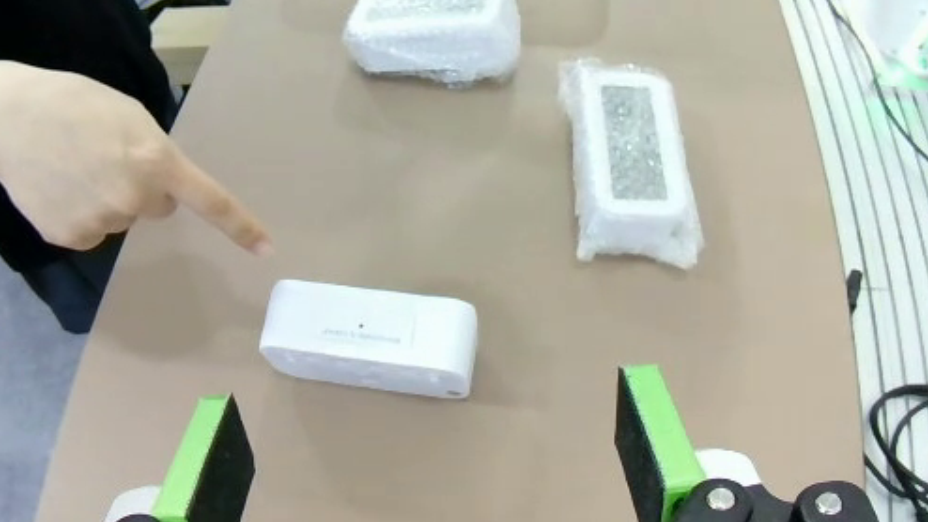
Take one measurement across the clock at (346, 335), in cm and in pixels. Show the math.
Physical size ≈ 13.4 cm
Endpoints: (263, 325), (475, 352)
Size in the image = sqrt((475 - 263)^2 + (352 - 325)^2) = 214 px
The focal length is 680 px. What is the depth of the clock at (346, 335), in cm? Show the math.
Depth = focal length * physical size / size in the image = 680 * 13.4 / 214 = 42.6 cm
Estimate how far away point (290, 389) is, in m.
0.468
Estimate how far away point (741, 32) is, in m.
0.631
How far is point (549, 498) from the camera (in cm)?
41.4
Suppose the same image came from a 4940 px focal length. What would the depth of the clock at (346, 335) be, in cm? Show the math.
Depth = focal length * physical size / size in the image = 4940 * 13.4 / 214 = 309.3 cm
